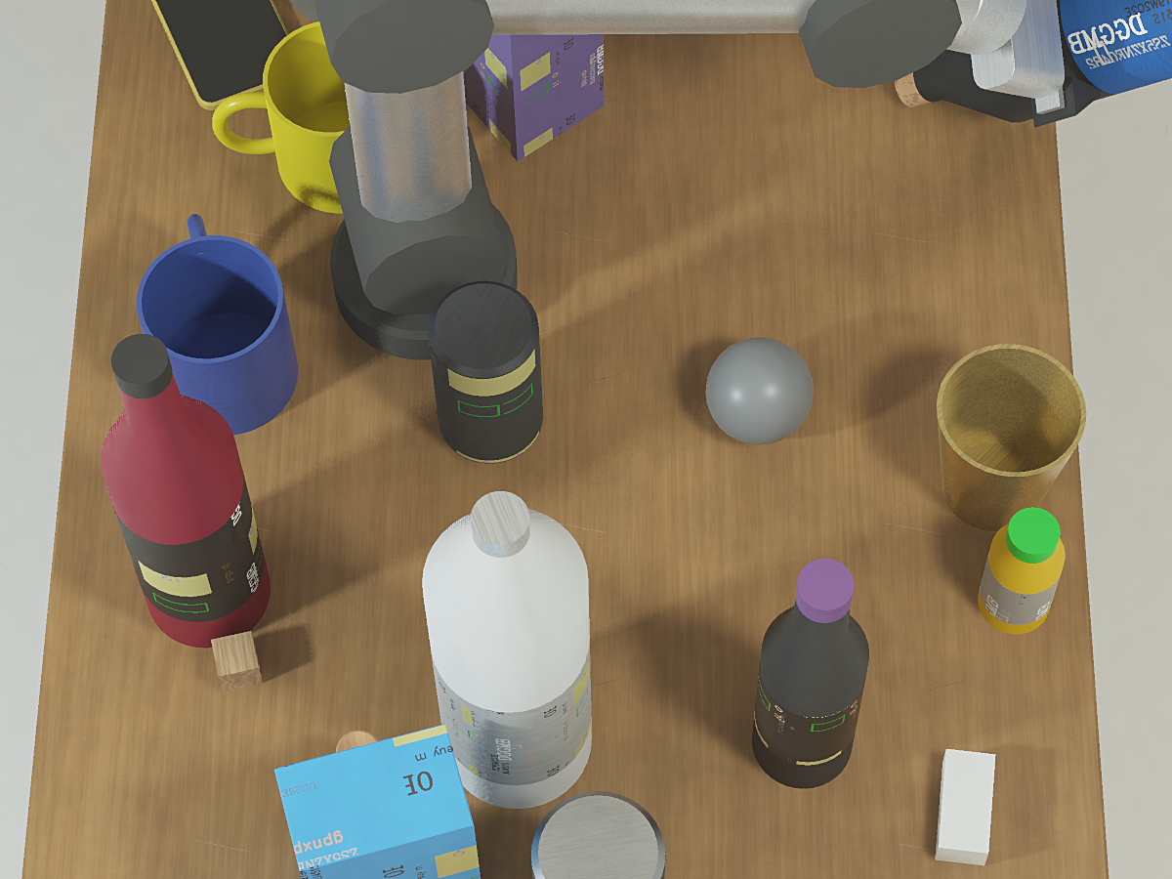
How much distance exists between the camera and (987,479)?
70.68 inches

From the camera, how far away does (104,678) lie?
1.844 metres

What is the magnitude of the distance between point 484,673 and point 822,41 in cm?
40.1

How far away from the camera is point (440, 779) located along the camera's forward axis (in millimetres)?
1649

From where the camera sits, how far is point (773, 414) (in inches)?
73.24

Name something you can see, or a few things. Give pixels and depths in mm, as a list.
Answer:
- cup (1005, 431): 1892 mm
- bottle (511, 650): 1594 mm

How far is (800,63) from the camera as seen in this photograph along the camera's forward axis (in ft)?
6.684

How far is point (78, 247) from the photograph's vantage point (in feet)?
8.956

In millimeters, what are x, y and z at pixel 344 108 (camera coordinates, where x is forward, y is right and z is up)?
(2020, -160, 219)

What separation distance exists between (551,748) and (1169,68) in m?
0.563

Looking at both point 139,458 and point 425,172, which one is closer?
point 139,458

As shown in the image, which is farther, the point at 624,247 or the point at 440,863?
the point at 624,247

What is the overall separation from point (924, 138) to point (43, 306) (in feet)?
3.251

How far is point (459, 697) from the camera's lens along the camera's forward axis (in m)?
1.671

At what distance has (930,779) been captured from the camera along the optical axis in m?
1.810

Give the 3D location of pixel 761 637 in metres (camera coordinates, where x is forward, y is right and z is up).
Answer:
(1.852, 0.106, -0.120)

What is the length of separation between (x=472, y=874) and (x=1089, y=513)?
1.037 metres

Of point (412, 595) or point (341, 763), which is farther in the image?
point (412, 595)
